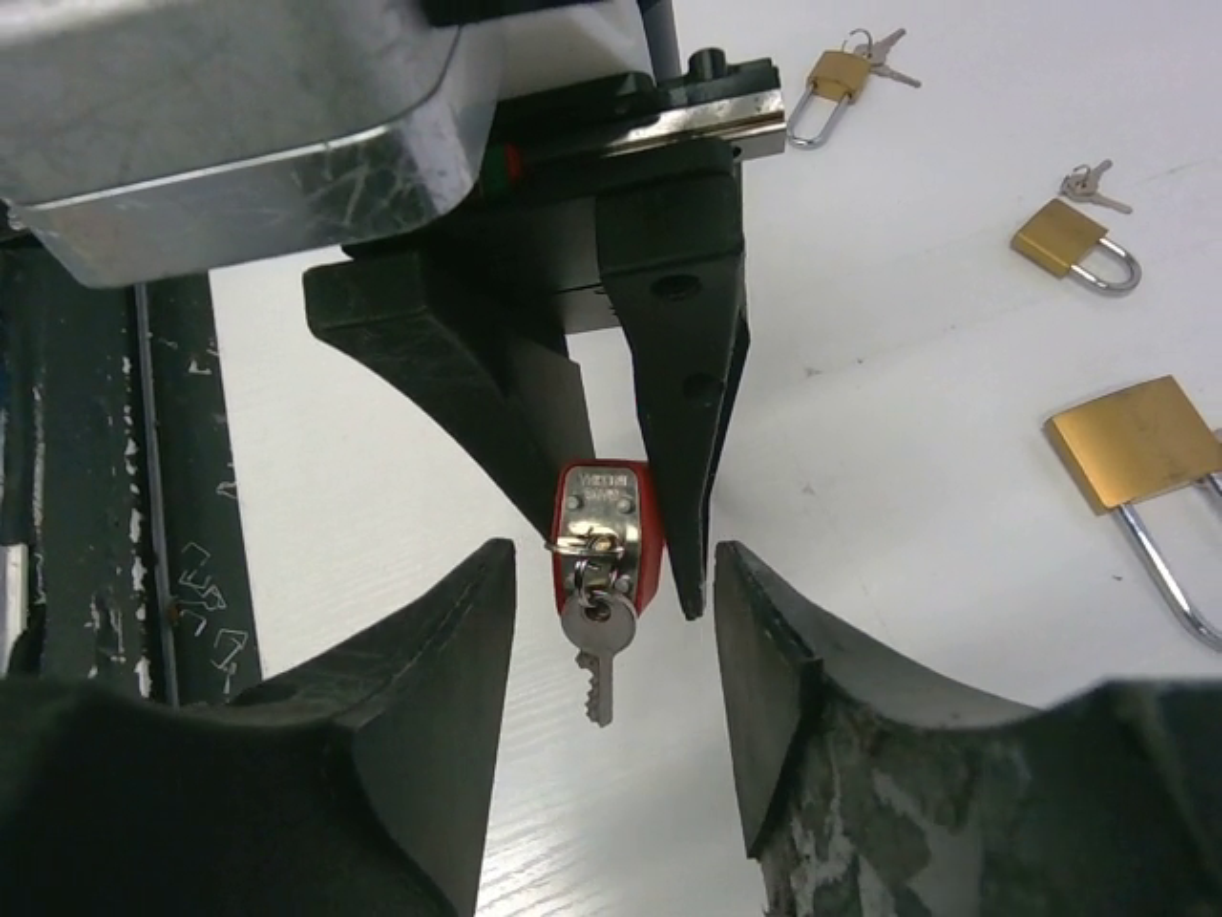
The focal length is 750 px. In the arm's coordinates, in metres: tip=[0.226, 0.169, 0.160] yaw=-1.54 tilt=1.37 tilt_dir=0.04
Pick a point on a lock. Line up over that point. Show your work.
Lock: pixel (608, 512)
Going straight down, the gripper lands at: (614, 560)
Gap right in the picture ≈ -0.001 m
Gap up in the picture ≈ 0.009 m
Picture right, in the arm's axes = (cos(yaw), sin(yaw)) = (cos(-1.54), sin(-1.54)) = (0.031, -1.000)
Picture up, in the arm's axes = (-sin(yaw), cos(yaw)) = (1.000, 0.031)
Move = gap right · picture right + gap up · picture up = -0.001 · (0.031, -1.000) + 0.009 · (1.000, 0.031) = (0.009, 0.001) m
Target = tip + move = (0.226, 0.169) + (0.009, 0.001) = (0.235, 0.170) m
Length of the move = √(0.009² + 0.001²) = 0.009 m
Lined up to begin with (within 0.02 m)? 0.009 < 0.02, so yes
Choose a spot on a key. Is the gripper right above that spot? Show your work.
Key: pixel (598, 646)
Going straight down, the gripper lands at: (614, 560)
Gap right in the picture ≈ -0.003 m
Gap up in the picture ≈ -0.016 m
Picture right, in the arm's axes = (cos(yaw), sin(yaw)) = (cos(-1.54), sin(-1.54)) = (0.031, -1.000)
Picture up, in the arm's axes = (-sin(yaw), cos(yaw)) = (1.000, 0.031)
Move = gap right · picture right + gap up · picture up = -0.003 · (0.031, -1.000) + (-0.016) · (1.000, 0.031) = (-0.016, 0.003) m
Target = tip + move = (0.226, 0.169) + (-0.016, 0.003) = (0.210, 0.172) m
Length of the move = √((-0.016)² + 0.003²) = 0.016 m
Lined up (within 0.02 m)? 0.016 < 0.02, so yes
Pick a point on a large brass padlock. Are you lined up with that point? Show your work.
Large brass padlock: pixel (1137, 444)
Going straight down, the gripper lands at: (614, 560)
Gap right in the picture ≈ 0.210 m
Gap up in the picture ≈ 0.101 m
Picture right, in the arm's axes = (cos(yaw), sin(yaw)) = (cos(-1.54), sin(-1.54)) = (0.031, -1.000)
Picture up, in the arm's axes = (-sin(yaw), cos(yaw)) = (1.000, 0.031)
Move = gap right · picture right + gap up · picture up = 0.210 · (0.031, -1.000) + 0.101 · (1.000, 0.031) = (0.108, -0.207) m
Target = tip + move = (0.226, 0.169) + (0.108, -0.207) = (0.334, -0.038) m
Length of the move = √(0.108² + (-0.207)²) = 0.233 m
Lined up (within 0.02 m)? 0.233 ≥ 0.02, so no
